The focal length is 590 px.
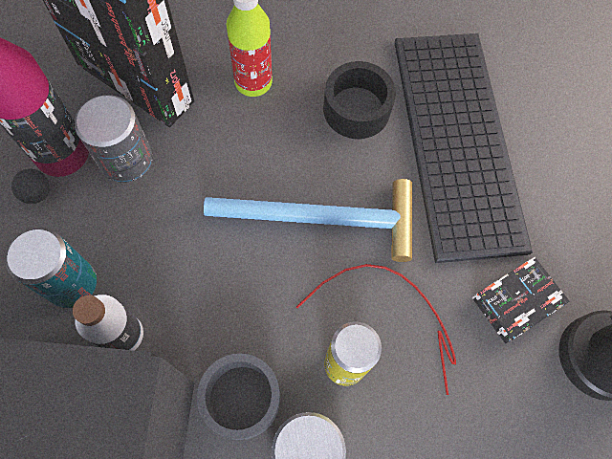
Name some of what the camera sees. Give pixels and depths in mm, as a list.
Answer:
- ball [30,185]: 768 mm

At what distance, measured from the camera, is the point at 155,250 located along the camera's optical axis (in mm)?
787

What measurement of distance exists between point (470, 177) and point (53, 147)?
555mm

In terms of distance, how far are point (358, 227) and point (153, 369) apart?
1.210 ft

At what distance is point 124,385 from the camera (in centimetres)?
52.5

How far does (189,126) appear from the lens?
855 millimetres

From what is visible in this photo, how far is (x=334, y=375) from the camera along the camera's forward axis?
2.246 feet

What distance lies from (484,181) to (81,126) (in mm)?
533

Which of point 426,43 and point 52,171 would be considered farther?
point 426,43

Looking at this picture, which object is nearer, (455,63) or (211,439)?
(211,439)

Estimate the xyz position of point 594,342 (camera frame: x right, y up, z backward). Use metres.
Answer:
(0.345, -0.136, -0.709)

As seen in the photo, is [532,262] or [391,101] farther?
[391,101]

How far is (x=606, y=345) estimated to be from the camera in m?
0.678

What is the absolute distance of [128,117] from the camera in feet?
2.401

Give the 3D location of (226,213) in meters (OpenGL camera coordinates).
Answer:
(-0.106, 0.021, -0.788)

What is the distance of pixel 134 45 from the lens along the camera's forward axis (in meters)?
0.690

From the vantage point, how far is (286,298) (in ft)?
2.522

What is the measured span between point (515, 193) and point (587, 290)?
0.517 ft
